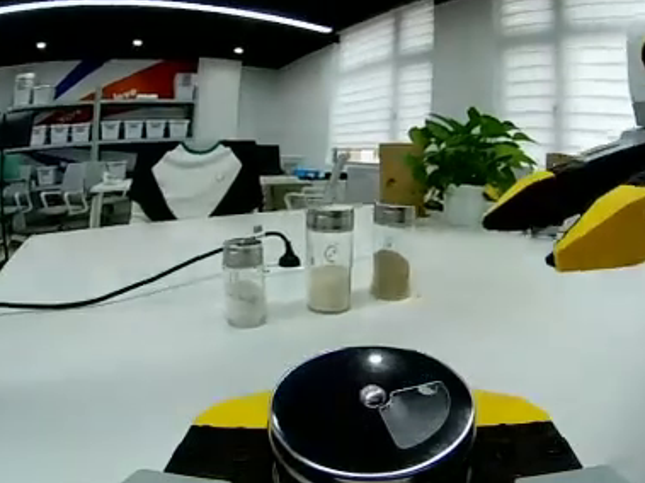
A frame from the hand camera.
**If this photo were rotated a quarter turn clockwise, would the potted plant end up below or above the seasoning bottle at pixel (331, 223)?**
below

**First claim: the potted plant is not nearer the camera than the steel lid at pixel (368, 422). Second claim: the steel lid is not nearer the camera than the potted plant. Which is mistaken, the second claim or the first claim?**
the second claim

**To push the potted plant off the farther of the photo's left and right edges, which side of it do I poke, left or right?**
right

